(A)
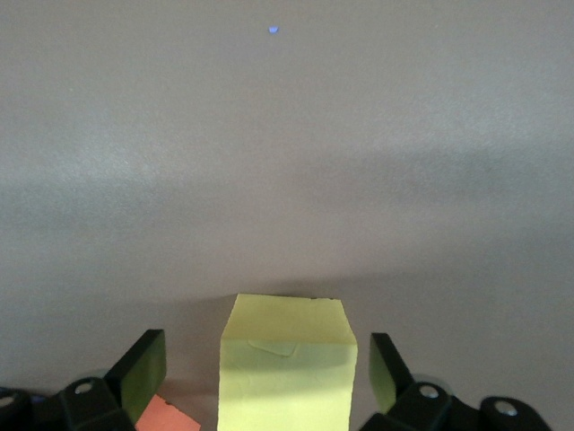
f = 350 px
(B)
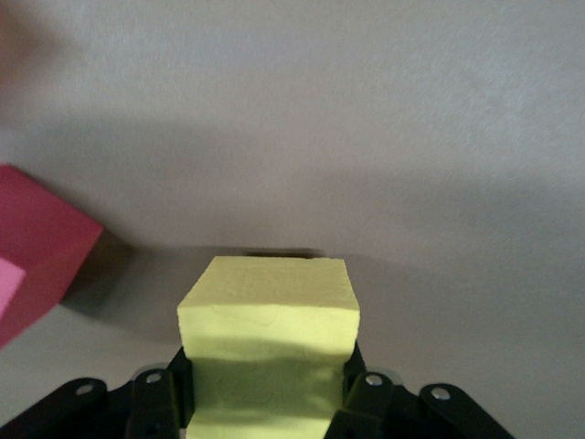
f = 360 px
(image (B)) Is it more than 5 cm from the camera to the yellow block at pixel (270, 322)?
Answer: yes
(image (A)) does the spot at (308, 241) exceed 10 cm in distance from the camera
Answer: yes
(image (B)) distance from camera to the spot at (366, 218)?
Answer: 19.1 cm
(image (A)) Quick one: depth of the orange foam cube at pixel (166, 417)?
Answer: 21.7 cm
